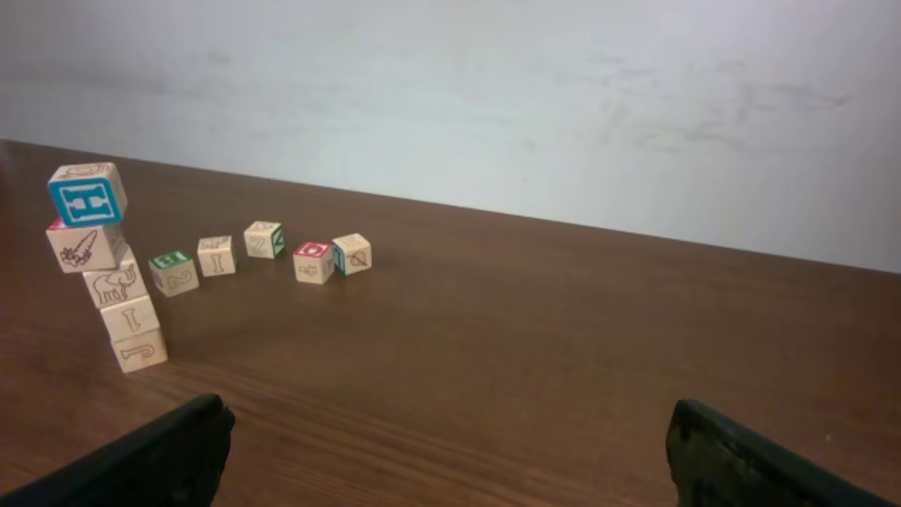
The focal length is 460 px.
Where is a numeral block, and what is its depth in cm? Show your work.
Location: (173, 269)
Endpoints: (168, 254), (180, 292)
Span in the image = sqrt((180 - 168)^2 + (292 - 254)^2) = 40 px
Real span ≈ 3.7 cm
Distance = focal length * real span / span in the image = 460 * 3.7 / 40 = 42.5 cm
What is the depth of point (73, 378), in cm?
33.4
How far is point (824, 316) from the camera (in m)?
0.453
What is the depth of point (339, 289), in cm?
45.6
